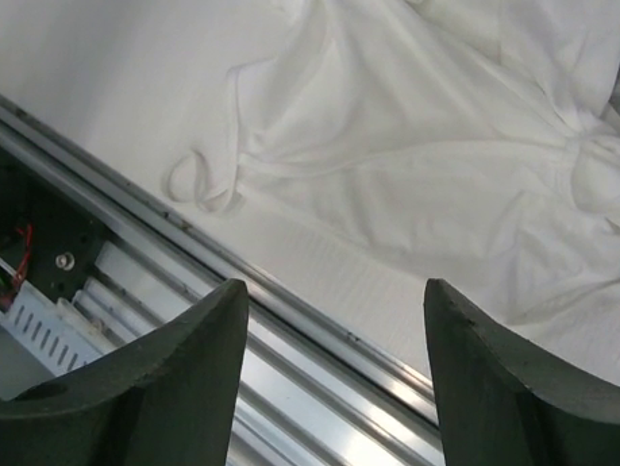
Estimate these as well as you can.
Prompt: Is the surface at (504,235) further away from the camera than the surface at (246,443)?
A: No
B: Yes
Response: A: No

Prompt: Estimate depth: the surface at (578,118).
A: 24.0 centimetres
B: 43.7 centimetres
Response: A: 24.0 centimetres

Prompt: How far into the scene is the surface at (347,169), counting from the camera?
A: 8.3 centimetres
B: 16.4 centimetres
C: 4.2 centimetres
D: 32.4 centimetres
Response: D: 32.4 centimetres

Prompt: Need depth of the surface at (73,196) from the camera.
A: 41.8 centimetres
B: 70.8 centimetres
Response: A: 41.8 centimetres

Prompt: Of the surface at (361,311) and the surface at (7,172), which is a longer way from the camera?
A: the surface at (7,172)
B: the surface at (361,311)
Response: A: the surface at (7,172)

